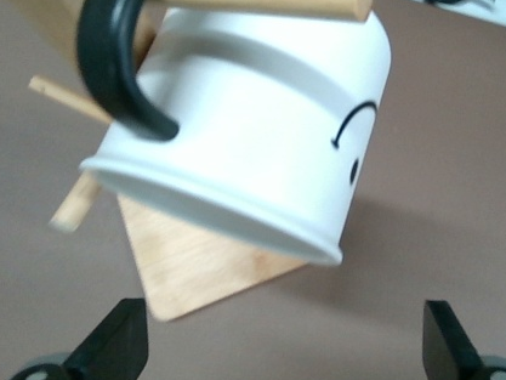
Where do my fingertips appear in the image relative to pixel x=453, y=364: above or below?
above
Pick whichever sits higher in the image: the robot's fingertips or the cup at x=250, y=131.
the cup at x=250, y=131
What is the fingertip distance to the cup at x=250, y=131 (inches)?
2.9
